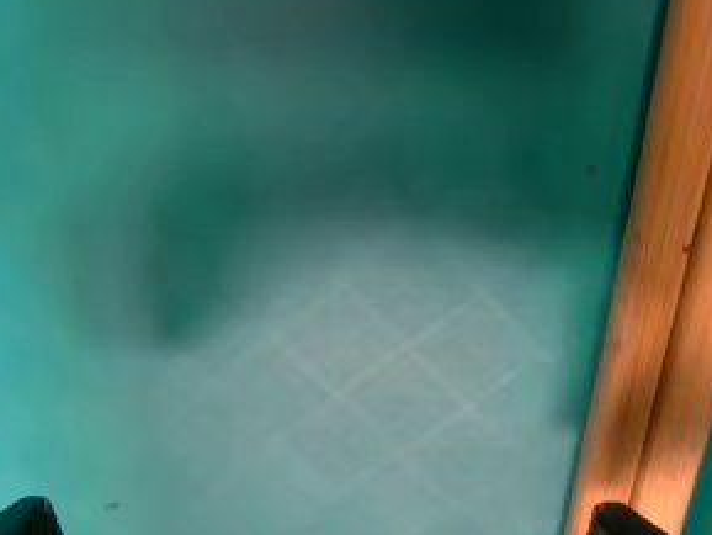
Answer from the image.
depth at pixel (x=112, y=33) (m)	0.097
pixel (x=624, y=62) → pixel (x=336, y=388) length (m)	0.057
Euclidean pixel (x=703, y=247)–pixel (x=388, y=509) (m)	0.060
pixel (x=269, y=183) depth (from camera) (m)	0.103
depth at pixel (x=703, y=247) (m)	0.098
depth reading for pixel (x=336, y=388) (m)	0.115
pixel (x=323, y=380) distance from pixel (x=269, y=183) (m)	0.030
sensor-to-pixel (x=323, y=380) distance (m)	0.115
